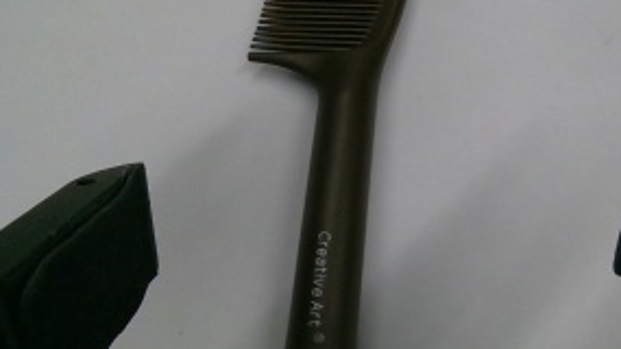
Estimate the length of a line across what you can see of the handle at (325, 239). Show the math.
Physical span: about 1.7 cm
Endpoints: (301, 237), (362, 242)
Span in pixels = sqrt((362 - 301)^2 + (242 - 237)^2) = 61 px
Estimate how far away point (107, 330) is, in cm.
7.6
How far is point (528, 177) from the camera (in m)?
0.153
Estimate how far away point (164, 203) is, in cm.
15.0
